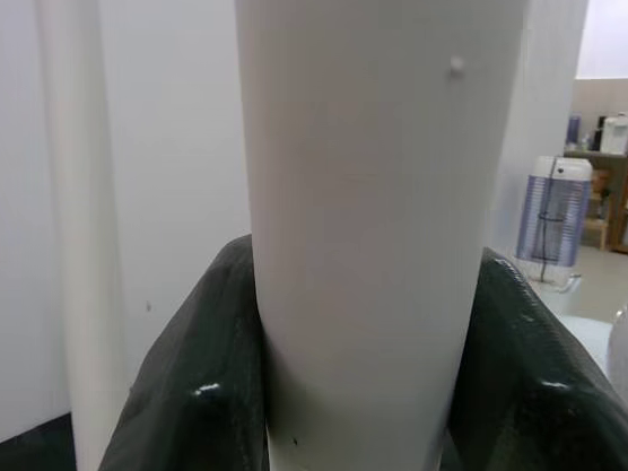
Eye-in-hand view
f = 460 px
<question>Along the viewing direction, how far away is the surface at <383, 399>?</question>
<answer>about 6.3cm</answer>
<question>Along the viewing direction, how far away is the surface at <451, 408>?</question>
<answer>about 7.1cm</answer>
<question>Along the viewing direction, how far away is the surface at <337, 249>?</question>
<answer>about 5.5cm</answer>
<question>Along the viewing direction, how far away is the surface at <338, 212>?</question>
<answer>about 5.4cm</answer>
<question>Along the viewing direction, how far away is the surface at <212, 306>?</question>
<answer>about 6.3cm</answer>
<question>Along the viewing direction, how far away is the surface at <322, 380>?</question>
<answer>about 6.2cm</answer>
